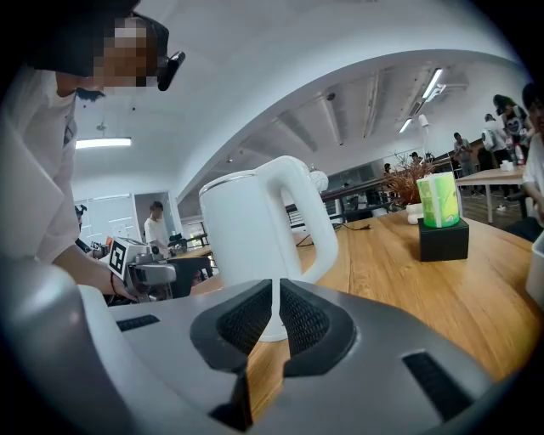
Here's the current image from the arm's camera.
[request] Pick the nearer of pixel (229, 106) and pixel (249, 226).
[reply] pixel (249, 226)
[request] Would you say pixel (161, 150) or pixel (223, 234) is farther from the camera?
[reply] pixel (161, 150)
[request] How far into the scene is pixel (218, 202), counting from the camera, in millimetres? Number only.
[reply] 157
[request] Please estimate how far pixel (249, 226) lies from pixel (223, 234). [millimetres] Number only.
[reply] 39
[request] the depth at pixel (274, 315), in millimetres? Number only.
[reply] 154
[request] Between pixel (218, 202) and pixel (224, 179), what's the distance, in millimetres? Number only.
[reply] 31
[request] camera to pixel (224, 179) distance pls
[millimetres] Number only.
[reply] 156
